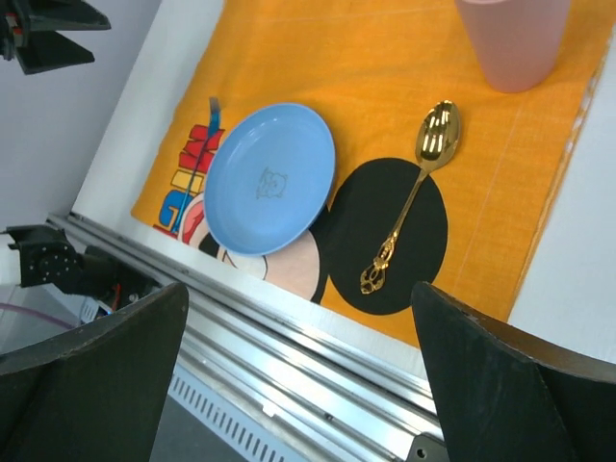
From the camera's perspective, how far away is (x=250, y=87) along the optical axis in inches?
21.90

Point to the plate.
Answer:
(269, 178)

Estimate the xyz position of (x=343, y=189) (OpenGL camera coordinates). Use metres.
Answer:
(0.040, 0.051, -0.428)

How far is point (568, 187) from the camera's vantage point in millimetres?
318

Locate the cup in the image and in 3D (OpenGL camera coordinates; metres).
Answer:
(510, 38), at (0.158, 0.152, -0.290)

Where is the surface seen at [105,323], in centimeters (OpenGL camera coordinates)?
(-5.2, -2.3, -9.6)

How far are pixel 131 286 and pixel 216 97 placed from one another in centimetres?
31.9

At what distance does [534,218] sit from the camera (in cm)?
32.2

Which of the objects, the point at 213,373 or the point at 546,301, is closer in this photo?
the point at 546,301

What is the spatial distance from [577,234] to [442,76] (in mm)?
209

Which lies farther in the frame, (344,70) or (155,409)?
(344,70)

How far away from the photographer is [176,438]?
458 millimetres

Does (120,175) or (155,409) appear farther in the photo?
(120,175)

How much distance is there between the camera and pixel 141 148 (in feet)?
2.194

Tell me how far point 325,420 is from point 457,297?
0.176m

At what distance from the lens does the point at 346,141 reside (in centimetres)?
44.2

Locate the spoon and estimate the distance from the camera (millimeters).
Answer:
[409,202], 382 millimeters

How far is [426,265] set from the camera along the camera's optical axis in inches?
14.12

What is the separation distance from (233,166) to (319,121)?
14.4cm

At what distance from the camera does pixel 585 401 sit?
5.8 centimetres
